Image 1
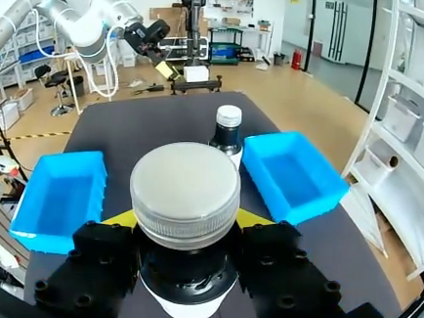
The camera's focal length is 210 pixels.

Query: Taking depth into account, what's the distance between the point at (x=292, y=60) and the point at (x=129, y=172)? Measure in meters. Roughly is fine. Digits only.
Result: 4.7
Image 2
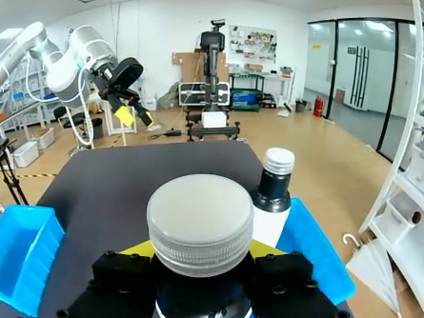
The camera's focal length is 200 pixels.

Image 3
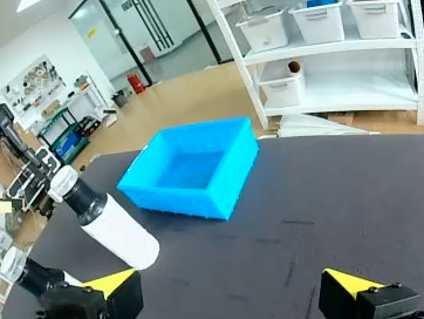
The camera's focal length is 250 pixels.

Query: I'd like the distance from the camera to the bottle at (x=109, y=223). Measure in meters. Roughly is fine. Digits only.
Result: 0.3
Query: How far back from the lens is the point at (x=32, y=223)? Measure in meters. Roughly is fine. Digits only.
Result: 2.9
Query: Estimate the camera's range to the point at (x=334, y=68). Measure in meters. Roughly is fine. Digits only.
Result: 1.7
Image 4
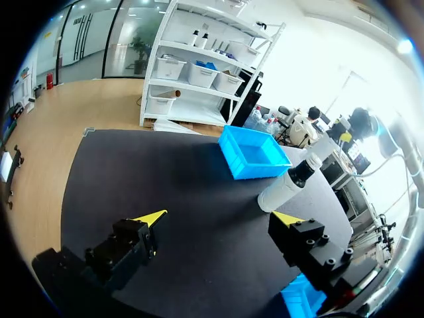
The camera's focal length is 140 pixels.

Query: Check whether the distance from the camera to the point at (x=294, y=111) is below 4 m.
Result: yes
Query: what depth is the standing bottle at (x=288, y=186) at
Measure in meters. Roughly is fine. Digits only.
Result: 0.3
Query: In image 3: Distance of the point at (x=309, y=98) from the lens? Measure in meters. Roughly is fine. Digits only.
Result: 1.6
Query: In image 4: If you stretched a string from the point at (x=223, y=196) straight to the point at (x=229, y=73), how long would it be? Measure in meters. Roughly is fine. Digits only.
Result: 1.6
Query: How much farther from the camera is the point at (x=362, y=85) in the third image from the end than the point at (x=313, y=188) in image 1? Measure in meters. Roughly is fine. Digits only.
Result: 2.3
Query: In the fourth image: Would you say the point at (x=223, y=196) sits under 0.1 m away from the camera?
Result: no
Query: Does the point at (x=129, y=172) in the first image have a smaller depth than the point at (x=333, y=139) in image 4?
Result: no
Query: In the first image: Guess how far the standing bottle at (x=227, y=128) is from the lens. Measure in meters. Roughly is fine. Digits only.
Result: 0.3
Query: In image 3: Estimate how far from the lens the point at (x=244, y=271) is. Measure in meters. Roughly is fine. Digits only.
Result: 0.3
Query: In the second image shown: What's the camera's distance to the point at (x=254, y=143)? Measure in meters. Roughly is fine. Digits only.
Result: 2.6
